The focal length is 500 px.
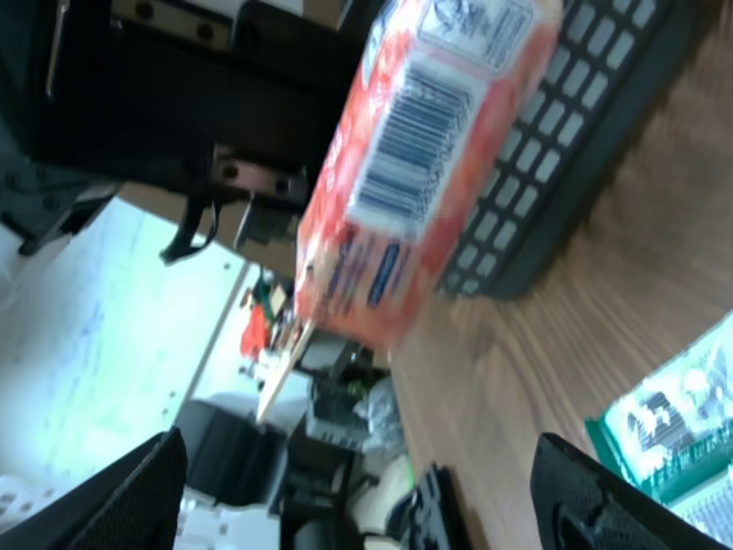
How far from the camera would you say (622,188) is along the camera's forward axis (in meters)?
0.427

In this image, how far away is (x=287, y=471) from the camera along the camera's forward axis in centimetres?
281.9

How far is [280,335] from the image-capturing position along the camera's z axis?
235.3 centimetres

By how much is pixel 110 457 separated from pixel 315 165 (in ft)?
11.102

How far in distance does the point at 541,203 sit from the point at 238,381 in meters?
2.680

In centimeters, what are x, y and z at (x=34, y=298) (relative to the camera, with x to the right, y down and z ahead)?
(-178.3, 12.7, 261.1)

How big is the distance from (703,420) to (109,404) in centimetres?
317.8

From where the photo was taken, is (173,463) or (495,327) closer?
(173,463)

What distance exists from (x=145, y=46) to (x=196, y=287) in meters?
2.717

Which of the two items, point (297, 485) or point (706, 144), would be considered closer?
point (706, 144)

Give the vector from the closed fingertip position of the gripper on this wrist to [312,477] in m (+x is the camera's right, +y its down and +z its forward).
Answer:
(-0.314, 1.142, 2.778)

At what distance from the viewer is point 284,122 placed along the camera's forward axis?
0.180 metres

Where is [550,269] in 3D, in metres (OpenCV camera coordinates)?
(0.176, -0.005, 0.477)

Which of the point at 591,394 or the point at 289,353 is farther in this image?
the point at 289,353

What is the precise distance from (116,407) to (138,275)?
837mm

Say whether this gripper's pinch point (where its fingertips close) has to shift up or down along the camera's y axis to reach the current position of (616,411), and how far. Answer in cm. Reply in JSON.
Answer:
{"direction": "down", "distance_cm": 5.3}

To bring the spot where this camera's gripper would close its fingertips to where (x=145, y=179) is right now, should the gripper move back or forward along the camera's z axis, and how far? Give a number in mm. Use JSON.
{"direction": "forward", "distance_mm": 67}

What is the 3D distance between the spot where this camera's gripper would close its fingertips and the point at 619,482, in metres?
0.045

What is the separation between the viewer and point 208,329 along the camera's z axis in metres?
2.819

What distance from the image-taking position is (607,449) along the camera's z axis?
31.5cm

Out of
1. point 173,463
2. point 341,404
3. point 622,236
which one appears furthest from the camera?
point 341,404

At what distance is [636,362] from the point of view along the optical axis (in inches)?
13.33

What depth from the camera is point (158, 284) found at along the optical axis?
8.838 feet

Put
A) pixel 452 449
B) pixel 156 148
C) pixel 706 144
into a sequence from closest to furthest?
pixel 156 148 < pixel 706 144 < pixel 452 449

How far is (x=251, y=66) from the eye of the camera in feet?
0.555

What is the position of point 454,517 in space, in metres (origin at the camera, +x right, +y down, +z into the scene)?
(0.078, 0.215, 0.440)

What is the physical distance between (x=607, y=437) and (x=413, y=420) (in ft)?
1.070
